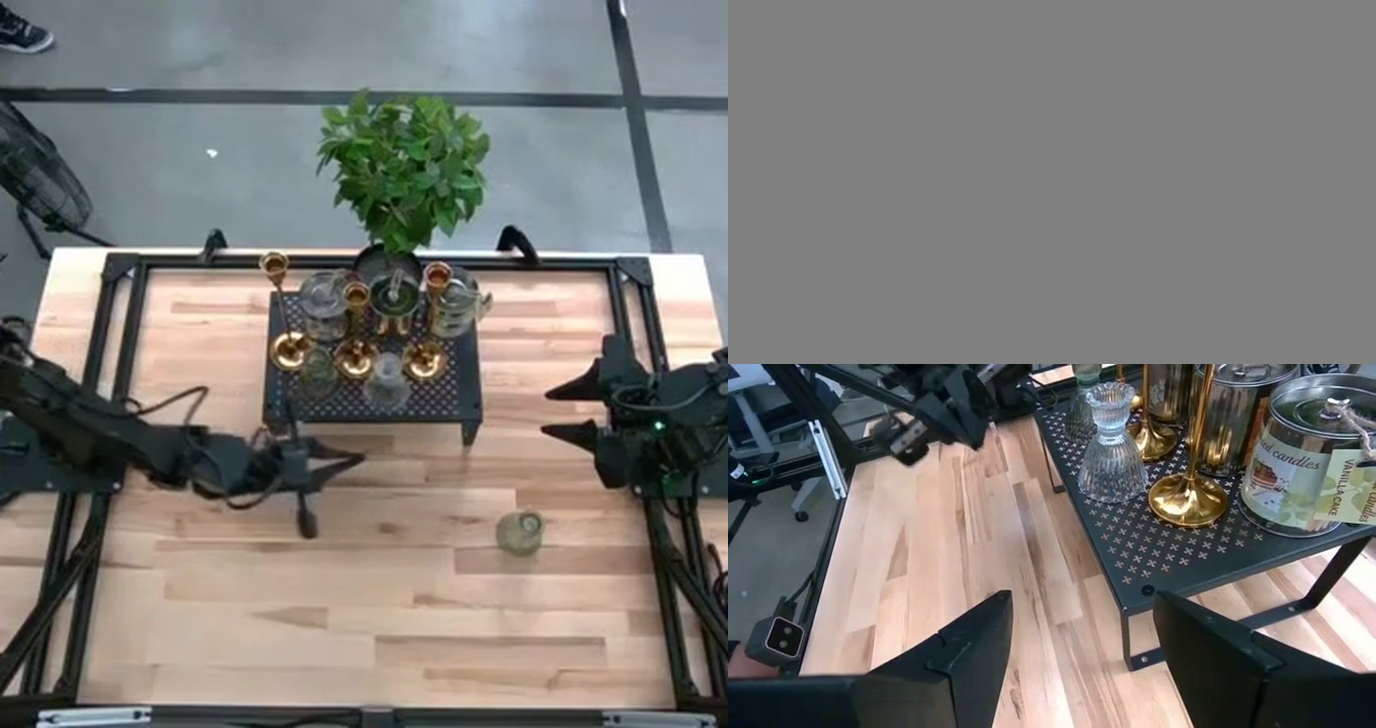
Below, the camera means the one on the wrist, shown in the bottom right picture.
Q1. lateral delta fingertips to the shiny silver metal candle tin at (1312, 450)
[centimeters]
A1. Right by 14.7 centimeters

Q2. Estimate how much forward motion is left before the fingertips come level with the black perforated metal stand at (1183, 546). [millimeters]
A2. 155 millimeters

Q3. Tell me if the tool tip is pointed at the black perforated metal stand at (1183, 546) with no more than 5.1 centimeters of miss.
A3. No

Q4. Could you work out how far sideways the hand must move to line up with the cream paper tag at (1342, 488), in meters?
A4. Right by 0.166 meters

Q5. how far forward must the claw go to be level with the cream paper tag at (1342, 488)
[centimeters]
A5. 10.7 centimeters

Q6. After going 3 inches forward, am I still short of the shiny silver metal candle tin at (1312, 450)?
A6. Yes

